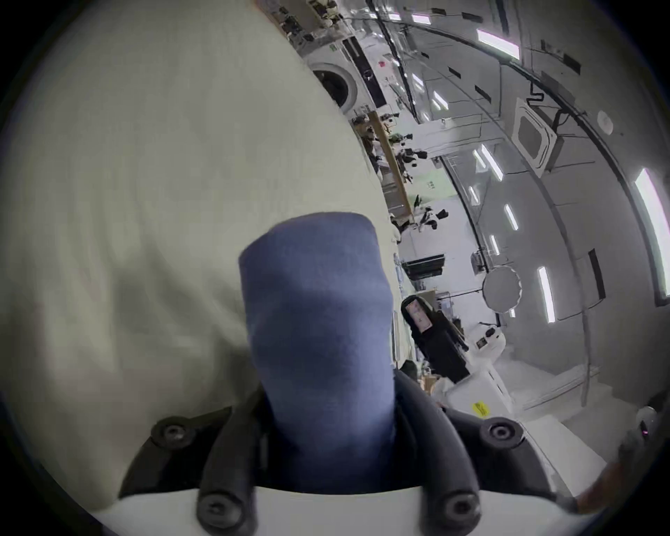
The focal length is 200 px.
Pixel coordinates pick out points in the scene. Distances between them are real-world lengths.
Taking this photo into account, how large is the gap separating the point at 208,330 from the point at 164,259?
52mm

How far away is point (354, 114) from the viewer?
113.8 cm

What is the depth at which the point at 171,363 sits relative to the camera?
7.7 centimetres

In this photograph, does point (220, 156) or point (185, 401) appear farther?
point (220, 156)

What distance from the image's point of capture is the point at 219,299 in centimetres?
11.9

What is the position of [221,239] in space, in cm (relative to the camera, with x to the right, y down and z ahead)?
(-8.4, -2.1, 13.0)

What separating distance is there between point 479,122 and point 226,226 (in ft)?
26.336

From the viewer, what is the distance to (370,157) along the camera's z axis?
4.072 m

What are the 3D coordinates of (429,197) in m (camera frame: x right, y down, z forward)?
(2.490, -1.882, 4.689)

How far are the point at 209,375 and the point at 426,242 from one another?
5.718 meters

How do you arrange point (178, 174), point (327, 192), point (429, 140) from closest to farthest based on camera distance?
1. point (178, 174)
2. point (327, 192)
3. point (429, 140)

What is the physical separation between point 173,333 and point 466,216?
7.859 metres

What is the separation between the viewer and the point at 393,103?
5378 mm

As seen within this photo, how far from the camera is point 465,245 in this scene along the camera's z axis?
5.877 m

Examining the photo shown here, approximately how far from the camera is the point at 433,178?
480.2 centimetres

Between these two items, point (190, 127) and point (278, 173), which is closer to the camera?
point (190, 127)

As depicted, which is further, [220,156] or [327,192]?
[327,192]

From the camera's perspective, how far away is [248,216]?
0.160 metres

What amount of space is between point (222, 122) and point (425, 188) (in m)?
5.728

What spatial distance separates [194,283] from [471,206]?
26.216 feet

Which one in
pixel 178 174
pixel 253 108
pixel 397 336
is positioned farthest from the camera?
pixel 397 336

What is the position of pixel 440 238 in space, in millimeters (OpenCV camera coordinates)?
(3011, -862, 5155)

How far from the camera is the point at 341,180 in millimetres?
444
